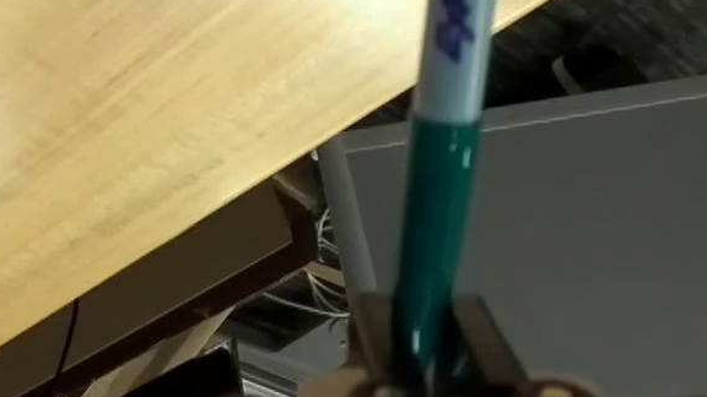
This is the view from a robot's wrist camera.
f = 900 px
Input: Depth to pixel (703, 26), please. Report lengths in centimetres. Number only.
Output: 158.7
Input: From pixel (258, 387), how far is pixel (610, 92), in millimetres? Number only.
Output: 1134
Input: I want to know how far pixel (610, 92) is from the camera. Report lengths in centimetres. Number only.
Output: 143.9
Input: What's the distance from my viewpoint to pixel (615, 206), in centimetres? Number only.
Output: 142.5
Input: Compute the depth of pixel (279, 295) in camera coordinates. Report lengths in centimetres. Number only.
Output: 194.9
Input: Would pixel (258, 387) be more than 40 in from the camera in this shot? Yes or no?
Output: Yes.
